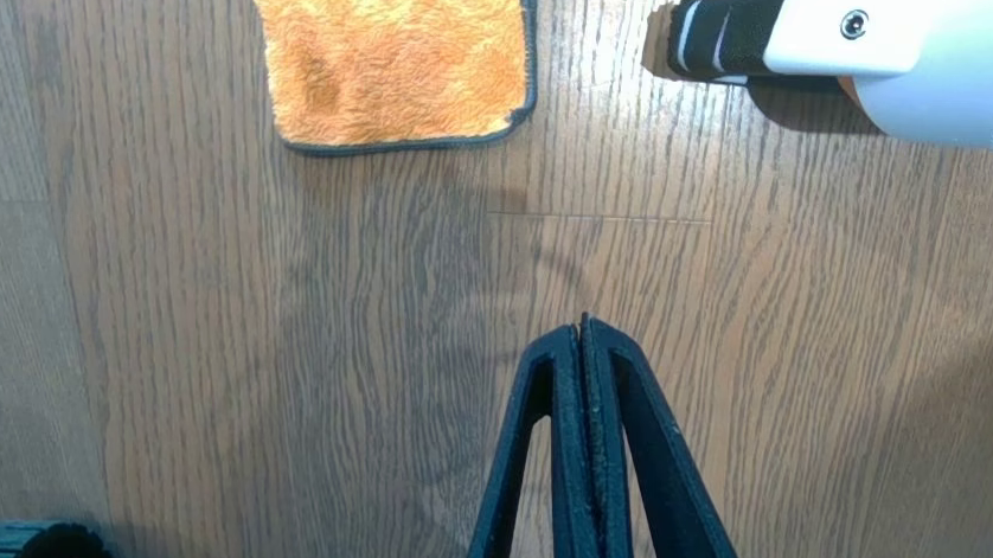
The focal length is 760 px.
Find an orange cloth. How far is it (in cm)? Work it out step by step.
Position in the image: (390, 44)
Edges: (264, 51), (533, 51)
Span in pixels = 533 - 264 = 269 px
True span ≈ 14.1 cm
Depth = focal length * true span / span in pixels = 760 * 14.1 / 269 = 39.8 cm
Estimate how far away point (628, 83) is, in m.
0.400
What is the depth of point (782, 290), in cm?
43.9
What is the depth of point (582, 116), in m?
0.407
